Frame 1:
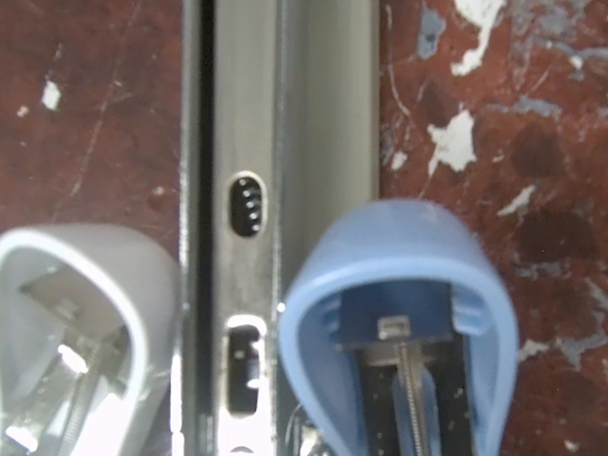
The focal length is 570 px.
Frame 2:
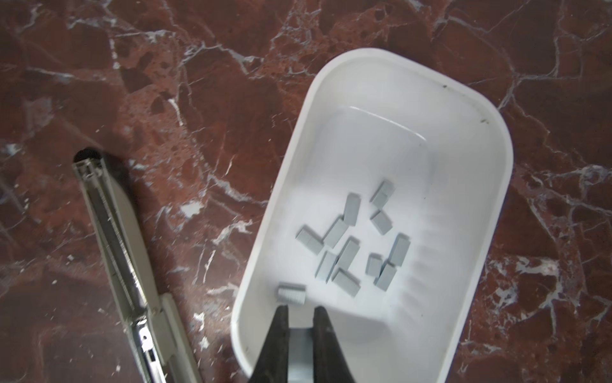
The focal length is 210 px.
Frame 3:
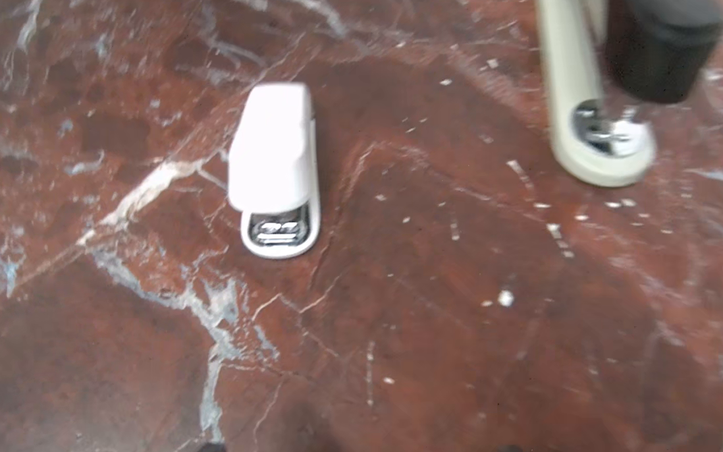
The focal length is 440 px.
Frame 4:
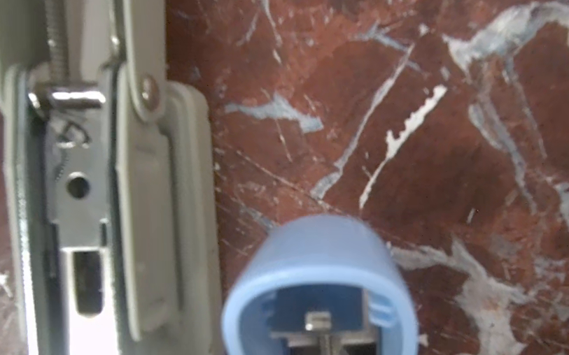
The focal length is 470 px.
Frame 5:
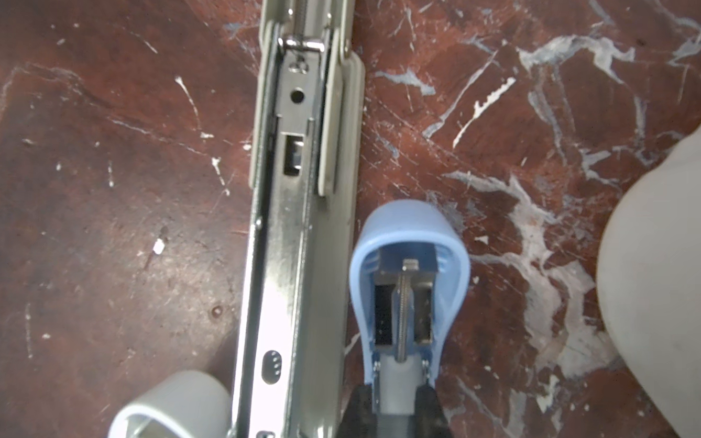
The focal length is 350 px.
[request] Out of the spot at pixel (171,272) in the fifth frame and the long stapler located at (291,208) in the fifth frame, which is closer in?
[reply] long stapler located at (291,208) in the fifth frame
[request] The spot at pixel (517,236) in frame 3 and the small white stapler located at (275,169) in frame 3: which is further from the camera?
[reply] spot at pixel (517,236) in frame 3
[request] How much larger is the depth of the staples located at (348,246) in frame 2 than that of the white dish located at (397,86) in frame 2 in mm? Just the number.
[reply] 36
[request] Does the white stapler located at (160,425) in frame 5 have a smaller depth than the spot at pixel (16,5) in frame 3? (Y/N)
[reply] Y.
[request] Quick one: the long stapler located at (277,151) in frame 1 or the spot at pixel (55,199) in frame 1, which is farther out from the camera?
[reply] spot at pixel (55,199) in frame 1
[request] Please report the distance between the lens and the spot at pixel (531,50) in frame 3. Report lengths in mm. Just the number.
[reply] 214
